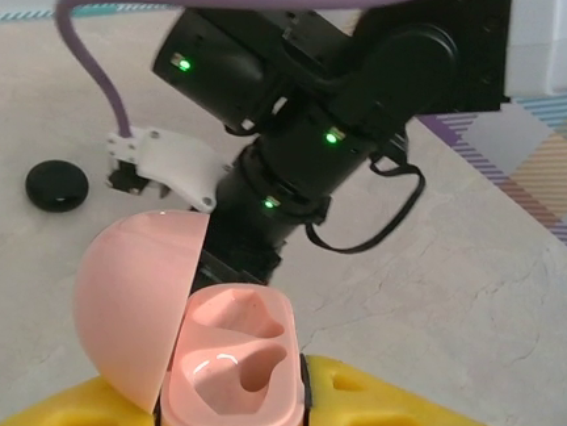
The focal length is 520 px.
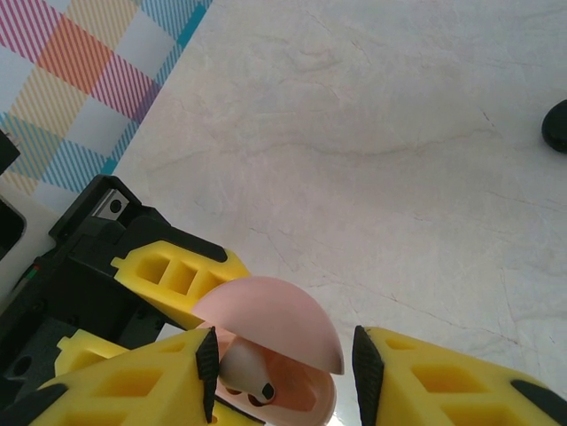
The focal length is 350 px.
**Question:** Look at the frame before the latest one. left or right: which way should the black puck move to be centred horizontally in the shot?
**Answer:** Right.

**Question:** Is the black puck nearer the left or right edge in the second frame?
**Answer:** Right.

